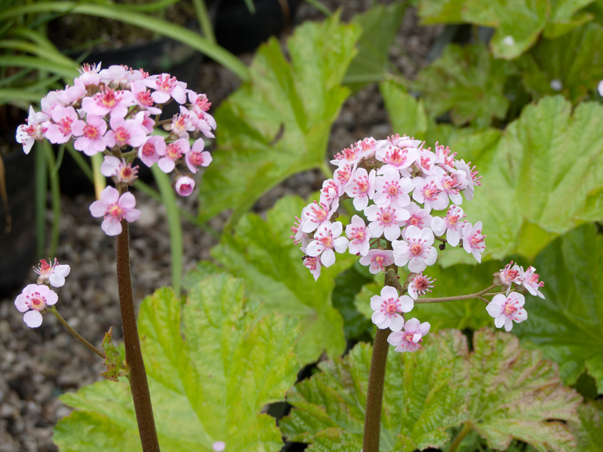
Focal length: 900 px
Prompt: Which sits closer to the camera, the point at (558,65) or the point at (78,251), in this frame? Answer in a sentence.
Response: Of the point at (558,65) and the point at (78,251), the lower depth value goes to the point at (558,65).

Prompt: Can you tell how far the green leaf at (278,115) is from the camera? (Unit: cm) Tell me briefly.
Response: The green leaf at (278,115) sits 47.7 cm from the camera.

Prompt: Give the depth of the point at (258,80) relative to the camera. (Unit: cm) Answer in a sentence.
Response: Measured from the camera, the point at (258,80) is 48.0 cm away.

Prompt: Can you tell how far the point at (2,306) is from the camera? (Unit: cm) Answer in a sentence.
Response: The picture puts the point at (2,306) at a depth of 51.6 cm.

